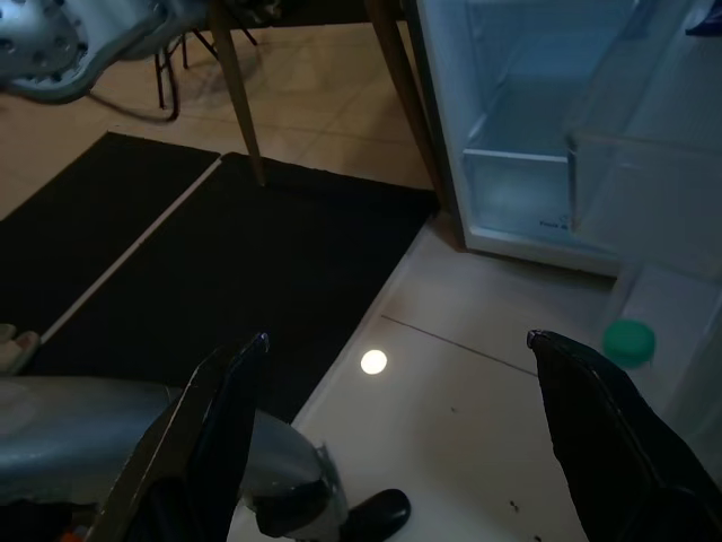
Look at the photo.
**Please identify which of the spot at pixel [84, 416] and the spot at pixel [485, 360] is nearest the camera.
(A) the spot at pixel [485, 360]
(B) the spot at pixel [84, 416]**
(B) the spot at pixel [84, 416]

**So which is further, the spot at pixel [651, 474] or the spot at pixel [420, 330]?
(A) the spot at pixel [420, 330]
(B) the spot at pixel [651, 474]**
(A) the spot at pixel [420, 330]

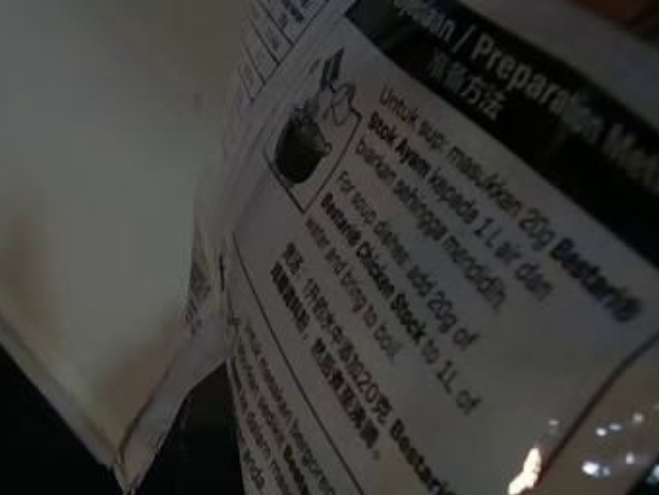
**So which is further, the spot at pixel [420, 24] or the spot at pixel [28, 318]?
(A) the spot at pixel [28, 318]
(B) the spot at pixel [420, 24]**
(A) the spot at pixel [28, 318]

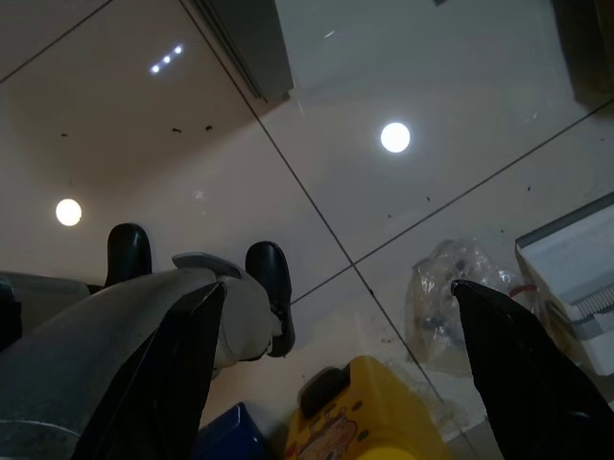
**So which is further, the yellow bag at pixel [368, 417] or the floor at pixel [318, 125]?
(A) the floor
(B) the yellow bag**
(A) the floor

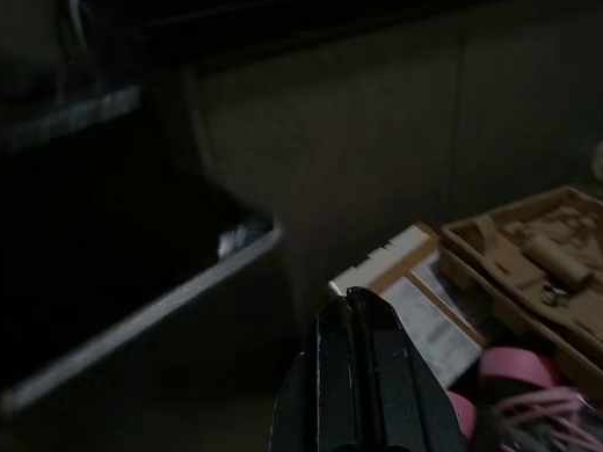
**So which is further, the spot at pixel [290, 430] or the spot at pixel [394, 281]?
(A) the spot at pixel [394, 281]
(B) the spot at pixel [290, 430]**
(A) the spot at pixel [394, 281]

